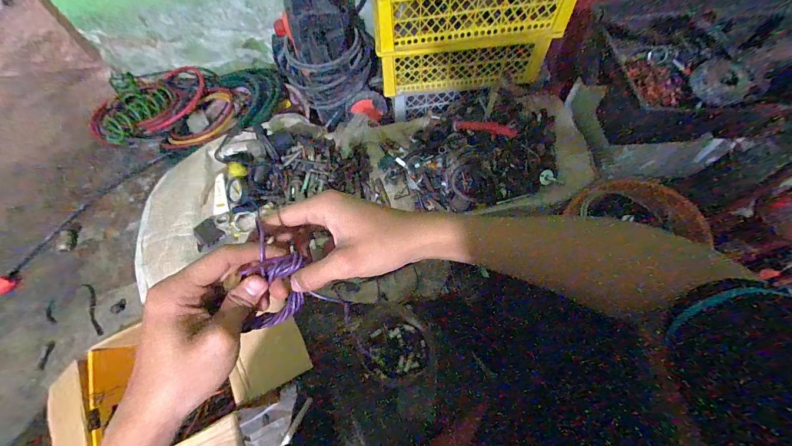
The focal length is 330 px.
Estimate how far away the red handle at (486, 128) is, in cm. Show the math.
Edges: (455, 122), (517, 132)
Actual size ~ 14.2 cm
Apparent size = sqrt((517 - 455)**2 + (132 - 122)**2) = 63 px
Distance = focal length * actual size / apparent size = 330 * 14.2 / 63 = 74.4 cm
